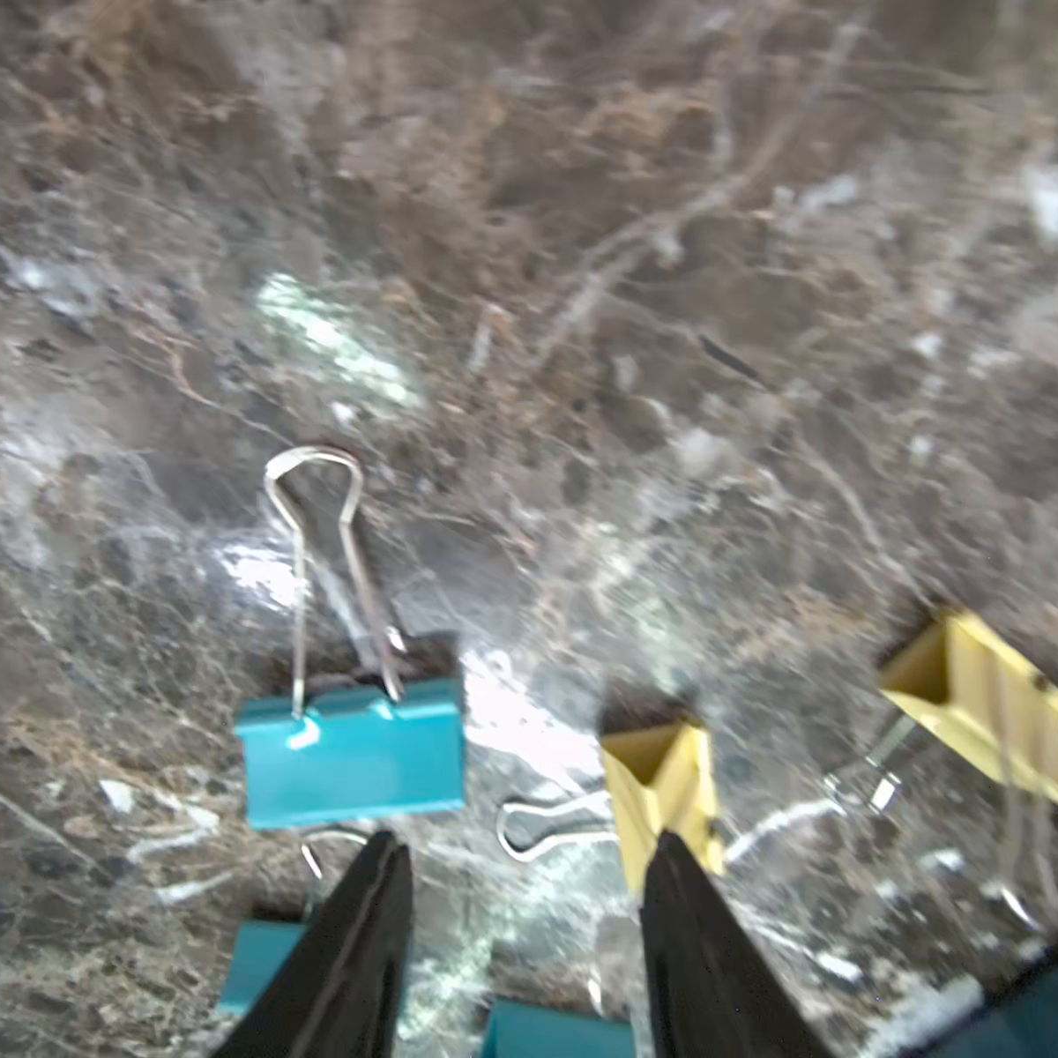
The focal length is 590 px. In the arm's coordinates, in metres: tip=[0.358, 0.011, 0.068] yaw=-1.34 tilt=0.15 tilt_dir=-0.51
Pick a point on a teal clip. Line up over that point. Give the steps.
Teal clip: at (347, 755)
Where the gripper would land: (502, 660)
Offset right in the image ≈ -0.037 m
Offset up in the image ≈ -0.013 m
Image right, in the arm's axes = (cos(yaw), sin(yaw)) = (cos(-1.34), sin(-1.34)) = (0.229, -0.973)
Image up, in the arm's axes = (-sin(yaw), cos(yaw)) = (0.973, 0.229)
Move = offset right * image right + offset up * image up = -0.037 * (0.229, -0.973) + (-0.013) * (0.973, 0.229) = (-0.021, 0.033) m
Goal = tip + move = (0.358, 0.011) + (-0.021, 0.033) = (0.337, 0.044) m
Distance to move = sqrt((-0.021)^2 + 0.033^2) = 0.039 m
Lined up already (within 0.02 m)? 0.039 >= 0.02, so no
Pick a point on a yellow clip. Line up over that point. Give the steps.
Yellow clip: at (947, 681)
Where the gripper would land: (502, 660)
Offset right in the image ≈ 0.103 m
Offset up in the image ≈ 0.001 m
Image right, in the arm's axes = (cos(yaw), sin(yaw)) = (cos(-1.34), sin(-1.34)) = (0.229, -0.973)
Image up, in the arm's axes = (-sin(yaw), cos(yaw)) = (0.973, 0.229)
Move = offset right * image right + offset up * image up = 0.103 * (0.229, -0.973) + 0.001 * (0.973, 0.229) = (0.025, -0.100) m
Goal = tip + move = (0.358, 0.011) + (0.025, -0.100) = (0.383, -0.089) m
Distance to move = sqrt(0.025^2 + (-0.100)^2) = 0.103 m
Lined up already (within 0.02 m)? 0.103 >= 0.02, so no
